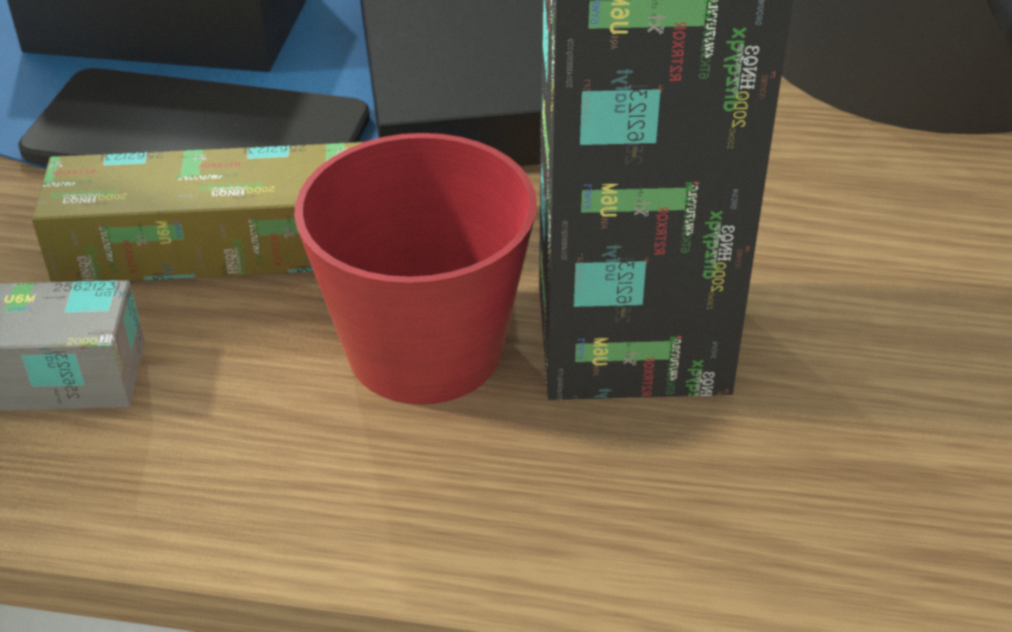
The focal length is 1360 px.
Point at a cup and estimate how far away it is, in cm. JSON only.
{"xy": [418, 232], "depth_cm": 56.7}
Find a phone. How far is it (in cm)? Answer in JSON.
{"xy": [183, 117], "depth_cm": 67.4}
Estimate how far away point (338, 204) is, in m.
0.541
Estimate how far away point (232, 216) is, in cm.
57.5
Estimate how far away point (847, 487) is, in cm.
50.9
